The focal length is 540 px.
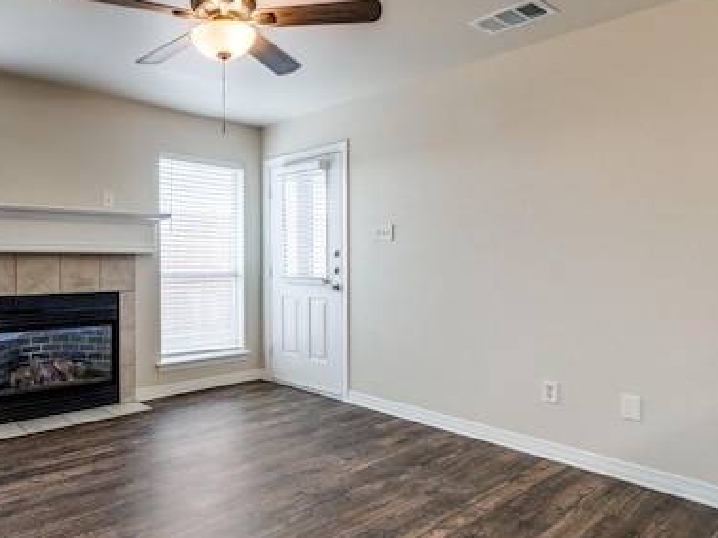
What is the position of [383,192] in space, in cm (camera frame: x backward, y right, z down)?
(-432, 16, -59)

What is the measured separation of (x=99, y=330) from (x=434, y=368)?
2.61 metres

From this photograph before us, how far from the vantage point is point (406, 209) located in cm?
419

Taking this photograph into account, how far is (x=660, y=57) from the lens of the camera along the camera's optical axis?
313cm

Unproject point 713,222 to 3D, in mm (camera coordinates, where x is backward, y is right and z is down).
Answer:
(-3013, 1685, -225)

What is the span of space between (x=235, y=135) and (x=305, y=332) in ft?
6.47

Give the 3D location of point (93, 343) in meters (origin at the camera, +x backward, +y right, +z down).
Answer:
(-4.03, -2.13, 0.61)

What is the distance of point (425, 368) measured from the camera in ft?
13.4

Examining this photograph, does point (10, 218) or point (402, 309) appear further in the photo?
point (402, 309)

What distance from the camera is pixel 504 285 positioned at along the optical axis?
12.1 ft

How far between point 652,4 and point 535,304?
5.57 feet

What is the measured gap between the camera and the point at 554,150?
3.50 metres

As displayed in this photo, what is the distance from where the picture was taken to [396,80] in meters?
4.07

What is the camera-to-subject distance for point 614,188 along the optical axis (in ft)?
10.8

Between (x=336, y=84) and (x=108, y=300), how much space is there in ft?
8.01

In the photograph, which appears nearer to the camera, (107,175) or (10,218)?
(10,218)

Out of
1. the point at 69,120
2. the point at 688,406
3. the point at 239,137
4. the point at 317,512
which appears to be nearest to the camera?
the point at 317,512

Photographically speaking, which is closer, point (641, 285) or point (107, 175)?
point (641, 285)

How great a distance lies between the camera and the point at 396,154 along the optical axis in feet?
13.9

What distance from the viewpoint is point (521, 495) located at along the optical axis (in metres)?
2.93

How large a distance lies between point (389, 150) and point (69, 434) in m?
3.10

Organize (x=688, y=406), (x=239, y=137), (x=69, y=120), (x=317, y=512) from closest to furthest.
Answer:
1. (x=317, y=512)
2. (x=688, y=406)
3. (x=69, y=120)
4. (x=239, y=137)

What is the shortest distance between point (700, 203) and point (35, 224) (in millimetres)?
3976
